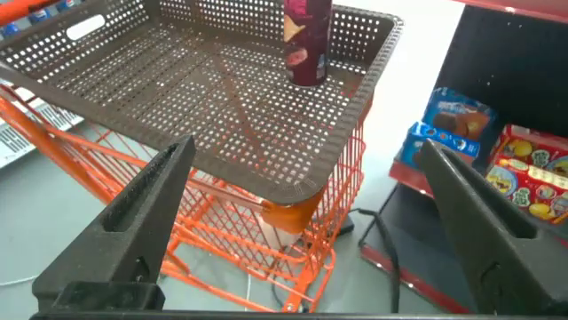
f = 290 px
Who's closer to the camera, the spot at pixel column 128, row 297 or the spot at pixel column 302, row 168?
The spot at pixel column 128, row 297
From the spot at pixel column 147, row 60, how far is the spot at pixel column 510, row 132? Round it.
31 in
Of the spot at pixel column 510, row 132 and the spot at pixel column 147, row 60, which one is farther from the camera?
The spot at pixel column 510, row 132
